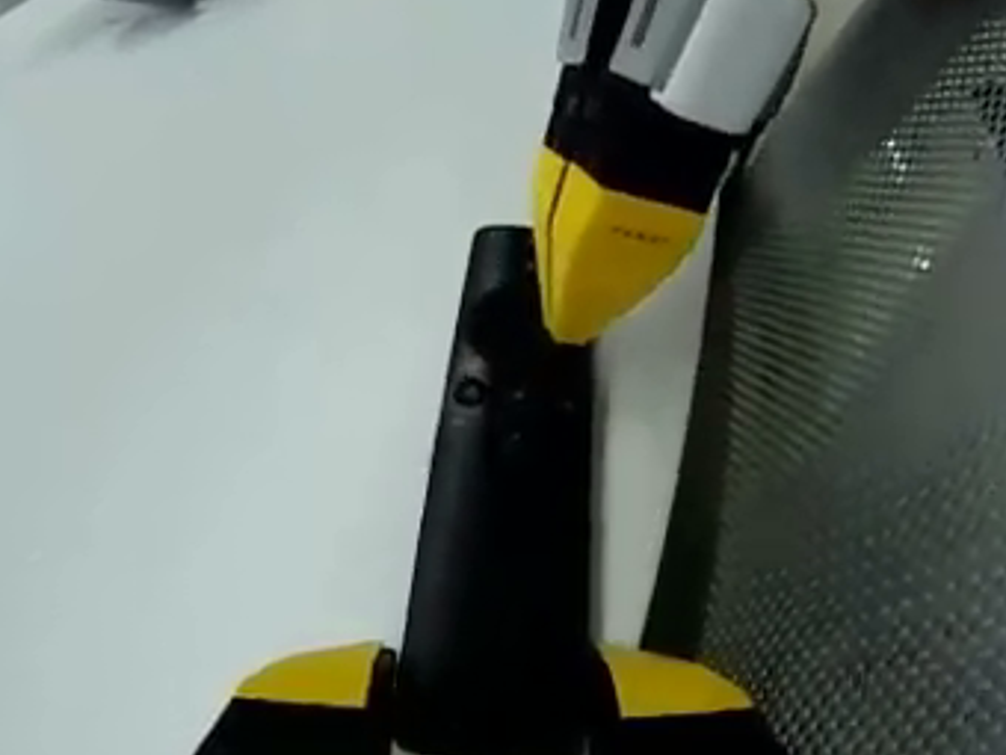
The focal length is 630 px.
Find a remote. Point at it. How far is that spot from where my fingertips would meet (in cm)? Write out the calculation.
Where the fingertips would meet: pixel (487, 573), depth ≈ 12.4 cm
Remote: pixel (495, 510), depth ≈ 13.6 cm
Ahead = object depth - fingertip depth = 13.6 - 12.4 = 1.2 cm
Right of the fingertips ≈ 0.2 cm
Down from the fingertips ≈ -1.1 cm
Total distance = √(ahead² + right² + down²) = √(1.2² + 0.2² + (-1.1)²) = 1.6 cm
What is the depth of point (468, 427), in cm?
15.2
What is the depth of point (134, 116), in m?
0.313
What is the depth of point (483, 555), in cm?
12.3
